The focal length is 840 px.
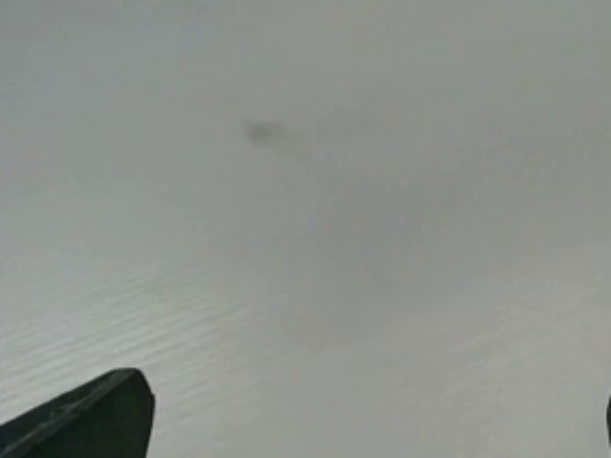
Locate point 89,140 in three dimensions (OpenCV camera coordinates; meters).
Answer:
(-0.099, -0.040, 0.408)

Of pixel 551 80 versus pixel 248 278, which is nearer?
pixel 248 278

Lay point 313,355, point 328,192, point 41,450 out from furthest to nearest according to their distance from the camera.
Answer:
point 328,192
point 313,355
point 41,450

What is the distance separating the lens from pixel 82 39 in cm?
42.5

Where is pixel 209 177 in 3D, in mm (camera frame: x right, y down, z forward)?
(-43, -23, 402)

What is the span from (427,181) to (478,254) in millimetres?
43

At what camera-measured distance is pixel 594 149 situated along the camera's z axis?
406mm

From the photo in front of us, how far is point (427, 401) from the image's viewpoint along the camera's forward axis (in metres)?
0.368

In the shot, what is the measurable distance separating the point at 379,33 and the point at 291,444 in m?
0.206

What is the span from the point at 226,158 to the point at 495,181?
0.420 feet

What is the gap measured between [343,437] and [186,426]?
0.222ft

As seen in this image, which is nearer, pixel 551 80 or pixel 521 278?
pixel 521 278

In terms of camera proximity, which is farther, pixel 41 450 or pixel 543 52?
pixel 543 52

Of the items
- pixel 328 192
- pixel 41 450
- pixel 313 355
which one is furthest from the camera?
pixel 328 192

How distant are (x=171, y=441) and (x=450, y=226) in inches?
6.26

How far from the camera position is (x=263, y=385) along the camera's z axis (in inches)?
14.58

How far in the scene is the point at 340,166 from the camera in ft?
1.324

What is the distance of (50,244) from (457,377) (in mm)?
192

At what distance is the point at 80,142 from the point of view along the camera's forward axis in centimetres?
40.8

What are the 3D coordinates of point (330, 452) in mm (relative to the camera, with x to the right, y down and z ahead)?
(11, 97, 361)

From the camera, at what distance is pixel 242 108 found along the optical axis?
16.28 inches

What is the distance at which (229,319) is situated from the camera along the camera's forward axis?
0.380 m

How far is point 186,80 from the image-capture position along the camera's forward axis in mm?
418
